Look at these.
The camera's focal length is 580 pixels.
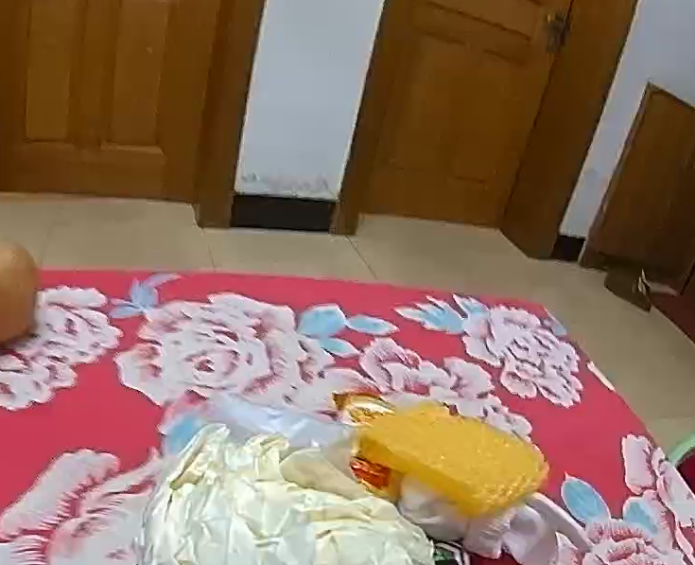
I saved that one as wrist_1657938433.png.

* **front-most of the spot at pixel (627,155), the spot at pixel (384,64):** The spot at pixel (384,64).
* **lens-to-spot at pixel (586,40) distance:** 2.06 metres.
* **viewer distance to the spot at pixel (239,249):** 1.78 metres.
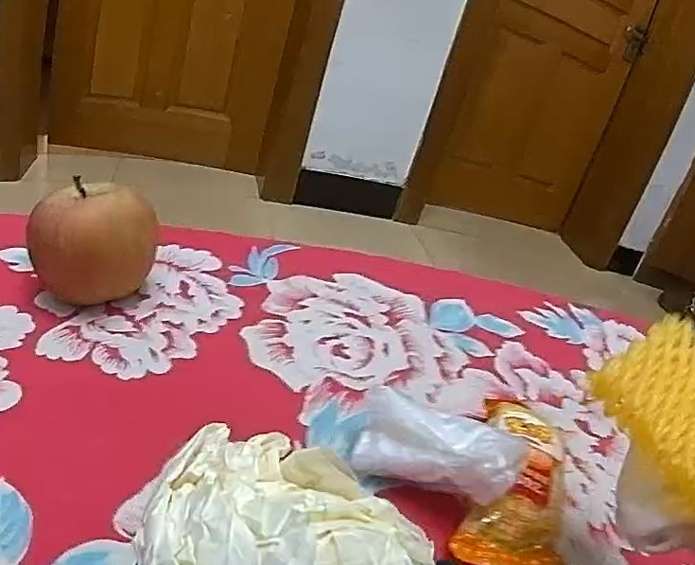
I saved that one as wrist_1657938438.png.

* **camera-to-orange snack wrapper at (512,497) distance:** 0.22 metres.
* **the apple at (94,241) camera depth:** 0.26 metres.
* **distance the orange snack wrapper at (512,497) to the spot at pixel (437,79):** 1.72 metres.
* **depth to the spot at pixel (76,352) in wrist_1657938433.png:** 0.32 metres.
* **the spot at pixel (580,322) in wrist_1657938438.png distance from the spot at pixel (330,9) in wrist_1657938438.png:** 1.43 metres.
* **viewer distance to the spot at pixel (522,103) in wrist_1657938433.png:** 2.29 metres.
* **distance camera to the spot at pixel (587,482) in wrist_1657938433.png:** 0.32 metres.
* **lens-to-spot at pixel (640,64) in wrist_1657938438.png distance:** 2.05 metres.
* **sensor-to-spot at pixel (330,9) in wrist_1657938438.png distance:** 1.58 metres.
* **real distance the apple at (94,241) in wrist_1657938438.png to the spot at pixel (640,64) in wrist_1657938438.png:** 2.40 metres.
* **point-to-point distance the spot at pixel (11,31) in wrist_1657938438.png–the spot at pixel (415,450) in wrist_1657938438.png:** 1.73 metres.
